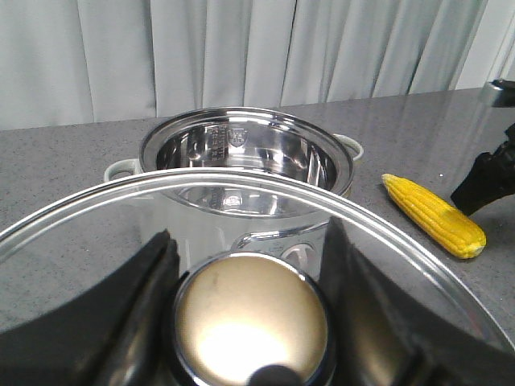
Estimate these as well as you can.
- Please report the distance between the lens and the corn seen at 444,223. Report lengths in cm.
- Looks like 52.2 cm.
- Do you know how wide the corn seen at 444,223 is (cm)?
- 4.9 cm, roughly.
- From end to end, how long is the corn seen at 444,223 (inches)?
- It's 7.3 in long.
